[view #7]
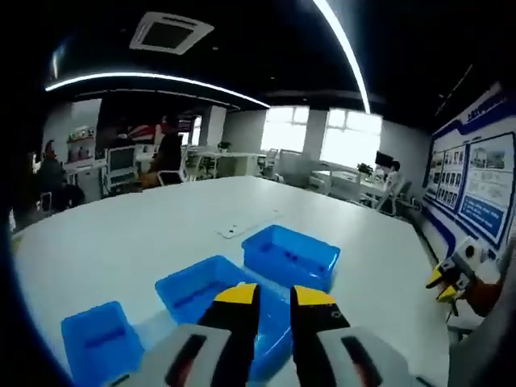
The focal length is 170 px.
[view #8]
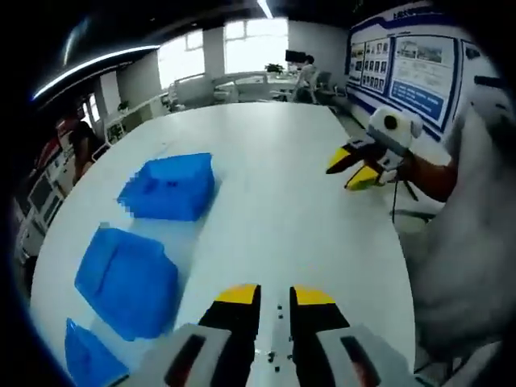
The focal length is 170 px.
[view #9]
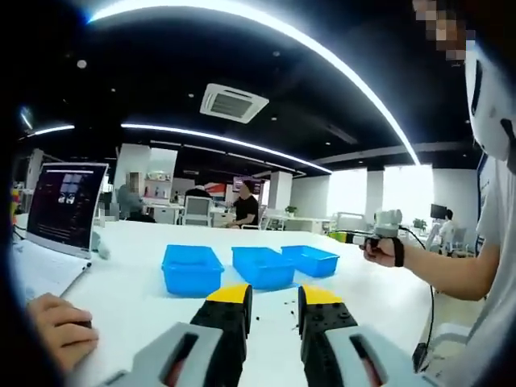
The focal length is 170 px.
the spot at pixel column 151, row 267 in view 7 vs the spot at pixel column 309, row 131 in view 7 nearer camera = The spot at pixel column 151, row 267 in view 7
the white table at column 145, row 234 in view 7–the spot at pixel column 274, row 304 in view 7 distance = 37 cm
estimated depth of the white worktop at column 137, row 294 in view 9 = 20 cm
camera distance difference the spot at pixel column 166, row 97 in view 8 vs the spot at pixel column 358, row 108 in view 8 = 44 cm
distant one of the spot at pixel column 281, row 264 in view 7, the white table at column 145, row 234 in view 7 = The white table at column 145, row 234 in view 7
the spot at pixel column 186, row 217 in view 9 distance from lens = 245 cm
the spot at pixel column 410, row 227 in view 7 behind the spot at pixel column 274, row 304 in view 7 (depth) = 45 cm
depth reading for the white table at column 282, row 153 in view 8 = 36 cm
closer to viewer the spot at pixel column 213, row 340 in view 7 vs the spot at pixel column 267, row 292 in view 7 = The spot at pixel column 213, row 340 in view 7
